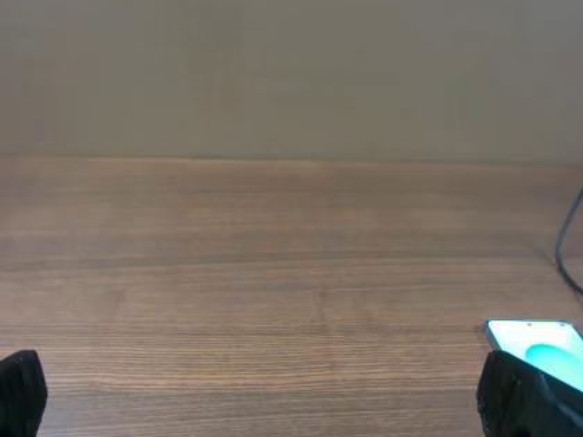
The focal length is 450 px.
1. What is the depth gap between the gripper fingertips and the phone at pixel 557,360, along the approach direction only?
about 172 mm
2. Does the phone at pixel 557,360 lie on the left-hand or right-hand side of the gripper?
right
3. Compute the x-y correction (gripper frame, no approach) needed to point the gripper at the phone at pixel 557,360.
209 mm to the right, 163 mm down
